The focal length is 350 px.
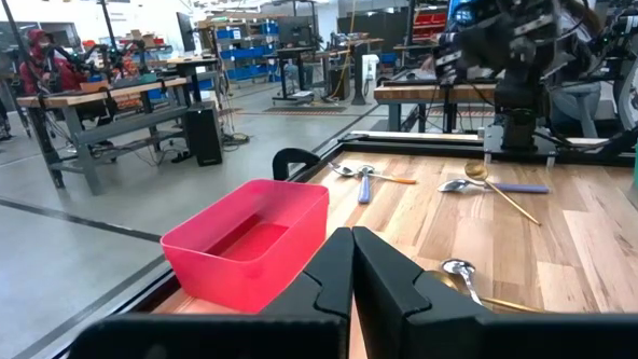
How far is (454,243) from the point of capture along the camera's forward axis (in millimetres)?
424

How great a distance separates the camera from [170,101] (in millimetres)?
3903

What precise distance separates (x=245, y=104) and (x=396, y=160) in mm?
5238

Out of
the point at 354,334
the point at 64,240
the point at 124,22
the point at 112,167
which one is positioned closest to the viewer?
the point at 354,334

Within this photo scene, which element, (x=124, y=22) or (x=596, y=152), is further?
(x=124, y=22)

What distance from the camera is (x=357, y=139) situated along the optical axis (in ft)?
2.718

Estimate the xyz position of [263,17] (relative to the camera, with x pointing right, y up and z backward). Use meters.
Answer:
(-0.793, 2.311, -5.006)

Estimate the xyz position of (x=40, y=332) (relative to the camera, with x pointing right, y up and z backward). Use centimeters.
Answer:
(-125.0, -68.7, -155.6)

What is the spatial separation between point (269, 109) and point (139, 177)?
2509 mm

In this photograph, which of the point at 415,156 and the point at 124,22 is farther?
the point at 124,22

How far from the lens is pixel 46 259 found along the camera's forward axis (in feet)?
6.998

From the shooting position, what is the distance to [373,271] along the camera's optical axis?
7.7 centimetres

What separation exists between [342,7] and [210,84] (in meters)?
2.142

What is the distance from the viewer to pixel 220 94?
4.842 m

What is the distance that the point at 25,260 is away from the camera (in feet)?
7.017

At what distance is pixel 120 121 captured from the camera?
321.0 cm

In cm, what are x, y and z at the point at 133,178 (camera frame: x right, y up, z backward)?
(-178.5, 1.0, -335.5)

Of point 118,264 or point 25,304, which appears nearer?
point 25,304

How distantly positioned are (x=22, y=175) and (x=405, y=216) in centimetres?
460.9

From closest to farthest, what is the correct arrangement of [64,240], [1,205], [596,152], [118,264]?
1. [596,152]
2. [118,264]
3. [64,240]
4. [1,205]

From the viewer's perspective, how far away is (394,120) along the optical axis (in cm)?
180.4

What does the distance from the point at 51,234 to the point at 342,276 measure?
119.67 inches

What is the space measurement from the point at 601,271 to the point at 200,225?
0.436 metres
